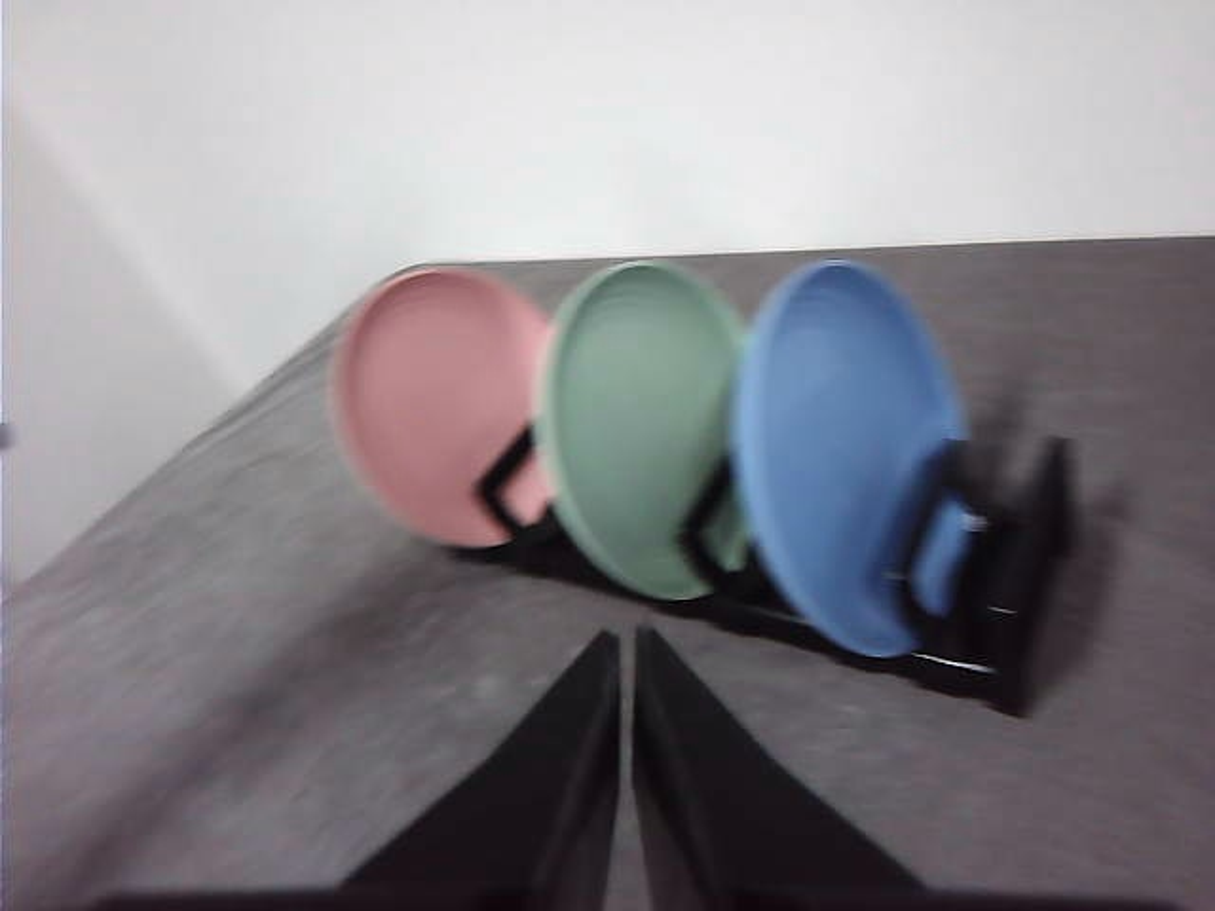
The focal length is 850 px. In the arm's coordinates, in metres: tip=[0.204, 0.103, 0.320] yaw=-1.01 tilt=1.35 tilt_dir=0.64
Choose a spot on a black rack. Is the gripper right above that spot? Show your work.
Black rack: pixel (976, 650)
Going straight down, the gripper lands: below the image
Error right in the image ≈ 0.086 m
Error up in the image ≈ 0.210 m
Image right, in the arm's axes = (cos(yaw), sin(yaw)) = (cos(-1.01), sin(-1.01)) = (0.532, -0.847)
Image up, in the arm's axes = (-sin(yaw), cos(yaw)) = (0.847, 0.532)
Move = error right × image right + error up × image up = 0.086 × (0.532, -0.847) + 0.210 × (0.847, 0.532) = (0.224, 0.039) m
Target = tip + move = (0.204, 0.103) + (0.224, 0.039) = (0.428, 0.142) m
Distance to move = √(0.224² + 0.039²) = 0.227 m
Lined up (within 0.02 m)? 0.227 ≥ 0.02, so no
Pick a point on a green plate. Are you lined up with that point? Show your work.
Green plate: pixel (642, 352)
Going straight down, the gripper lands: below the image
Error right in the image ≈ -0.041 m
Error up in the image ≈ 0.375 m
Image right, in the arm's axes = (cos(yaw), sin(yaw)) = (cos(-1.01), sin(-1.01)) = (0.532, -0.847)
Image up, in the arm's axes = (-sin(yaw), cos(yaw)) = (0.847, 0.532)
Move = error right × image right + error up × image up = -0.041 × (0.532, -0.847) + 0.375 × (0.847, 0.532) = (0.296, 0.234) m
Target = tip + move = (0.204, 0.103) + (0.296, 0.234) = (0.500, 0.337) m
Distance to move = √(0.296² + 0.234²) = 0.377 m
Lined up (within 0.02 m)? 0.377 ≥ 0.02, so no
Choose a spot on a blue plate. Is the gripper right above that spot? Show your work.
Blue plate: pixel (845, 399)
Going straight down, the gripper lands: below the image
Error right in the image ≈ 0.062 m
Error up in the image ≈ 0.309 m
Image right, in the arm's axes = (cos(yaw), sin(yaw)) = (cos(-1.01), sin(-1.01)) = (0.532, -0.847)
Image up, in the arm's axes = (-sin(yaw), cos(yaw)) = (0.847, 0.532)
Move = error right × image right + error up × image up = 0.062 × (0.532, -0.847) + 0.309 × (0.847, 0.532) = (0.295, 0.112) m
Target = tip + move = (0.204, 0.103) + (0.295, 0.112) = (0.499, 0.215) m
Distance to move = √(0.295² + 0.112²) = 0.316 m
Lined up (within 0.02 m)? 0.316 ≥ 0.02, so no
